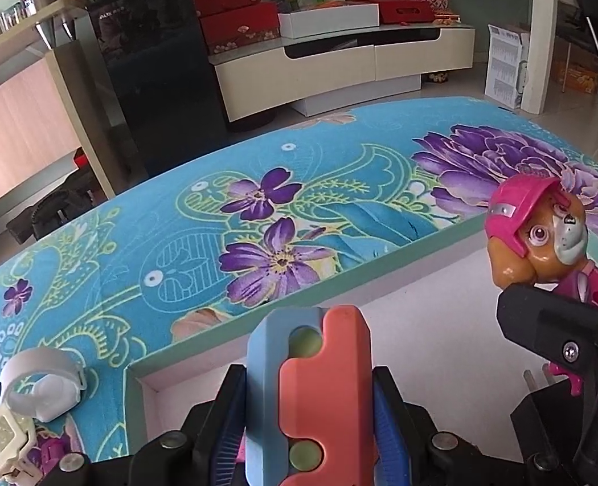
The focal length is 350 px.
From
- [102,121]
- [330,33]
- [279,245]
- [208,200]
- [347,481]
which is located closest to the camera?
[347,481]

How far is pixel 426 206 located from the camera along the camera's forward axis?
0.25 m

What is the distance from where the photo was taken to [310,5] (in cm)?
128.0

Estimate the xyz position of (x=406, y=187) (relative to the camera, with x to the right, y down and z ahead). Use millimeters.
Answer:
(85, -45, 268)

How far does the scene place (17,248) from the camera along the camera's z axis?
1.08 metres

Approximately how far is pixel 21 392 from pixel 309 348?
232 millimetres

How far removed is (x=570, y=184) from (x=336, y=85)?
1.21m

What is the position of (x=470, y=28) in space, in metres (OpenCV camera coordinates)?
(0.847, -1.114, 1.375)

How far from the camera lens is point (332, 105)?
1418mm

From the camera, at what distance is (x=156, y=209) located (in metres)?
0.29

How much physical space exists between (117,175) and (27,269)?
816 mm

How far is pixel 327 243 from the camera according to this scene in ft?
0.79

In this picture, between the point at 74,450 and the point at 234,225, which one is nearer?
the point at 74,450

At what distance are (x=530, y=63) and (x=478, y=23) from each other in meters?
0.67

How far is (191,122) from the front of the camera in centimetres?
112.1

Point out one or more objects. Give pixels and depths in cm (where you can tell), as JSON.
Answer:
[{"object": "white tray", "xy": [147, 382], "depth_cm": 16.6}, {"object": "cream clip", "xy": [3, 439]}, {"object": "grey ring", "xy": [40, 382]}]

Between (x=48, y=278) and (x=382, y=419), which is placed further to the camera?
(x=48, y=278)

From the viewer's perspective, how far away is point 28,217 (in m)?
0.97
